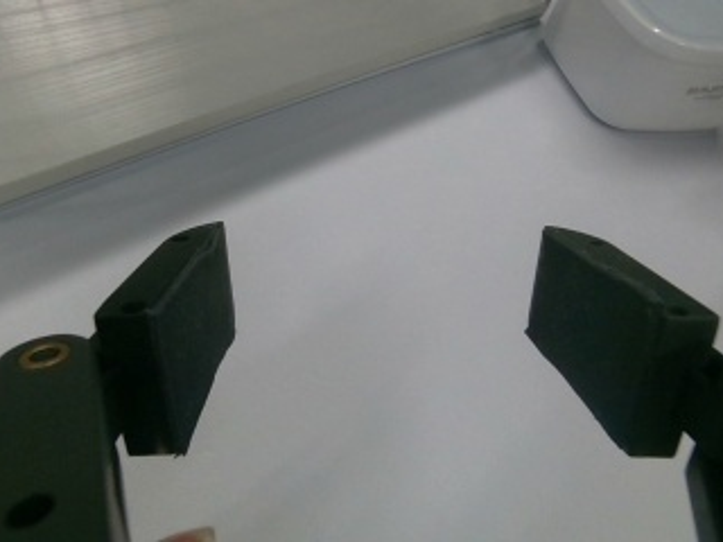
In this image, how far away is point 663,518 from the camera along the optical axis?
0.18 meters

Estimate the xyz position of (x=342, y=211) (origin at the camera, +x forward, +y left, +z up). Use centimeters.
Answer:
(24.1, 0.9, 2.9)

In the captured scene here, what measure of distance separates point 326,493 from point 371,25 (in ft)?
0.90

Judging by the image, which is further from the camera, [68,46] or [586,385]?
[68,46]

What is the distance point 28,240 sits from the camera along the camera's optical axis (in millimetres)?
200

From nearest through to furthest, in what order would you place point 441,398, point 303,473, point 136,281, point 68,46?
1. point 136,281
2. point 303,473
3. point 441,398
4. point 68,46

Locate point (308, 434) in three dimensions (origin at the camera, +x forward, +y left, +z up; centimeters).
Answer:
(17.7, 1.9, -5.9)

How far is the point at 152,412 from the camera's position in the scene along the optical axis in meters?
0.08

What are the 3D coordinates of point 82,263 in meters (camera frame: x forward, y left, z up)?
(0.199, 0.115, 0.003)

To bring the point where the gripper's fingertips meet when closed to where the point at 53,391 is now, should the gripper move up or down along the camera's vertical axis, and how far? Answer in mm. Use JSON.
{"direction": "down", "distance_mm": 21}

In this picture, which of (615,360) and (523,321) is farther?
(523,321)

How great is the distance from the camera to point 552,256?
0.10 m

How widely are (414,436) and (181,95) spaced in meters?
0.20

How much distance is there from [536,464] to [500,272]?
0.09 metres

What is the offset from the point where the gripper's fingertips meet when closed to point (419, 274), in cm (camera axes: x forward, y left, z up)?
(12.0, -2.4, -0.6)

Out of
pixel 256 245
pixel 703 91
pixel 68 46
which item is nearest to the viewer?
pixel 256 245

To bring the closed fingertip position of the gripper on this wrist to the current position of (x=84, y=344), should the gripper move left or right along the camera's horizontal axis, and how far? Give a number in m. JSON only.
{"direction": "left", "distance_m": 0.045}

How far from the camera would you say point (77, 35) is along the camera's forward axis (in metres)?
0.26

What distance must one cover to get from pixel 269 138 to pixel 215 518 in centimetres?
18.2

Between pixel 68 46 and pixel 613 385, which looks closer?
pixel 613 385

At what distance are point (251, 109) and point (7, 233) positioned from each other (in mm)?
127

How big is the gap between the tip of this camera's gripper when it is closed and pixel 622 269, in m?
0.05

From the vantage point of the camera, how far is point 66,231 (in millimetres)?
206

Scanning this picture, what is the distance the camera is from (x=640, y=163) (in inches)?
12.04

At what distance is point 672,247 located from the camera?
0.27 meters

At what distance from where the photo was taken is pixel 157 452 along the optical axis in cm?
8.0

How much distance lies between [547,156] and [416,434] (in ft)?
0.63
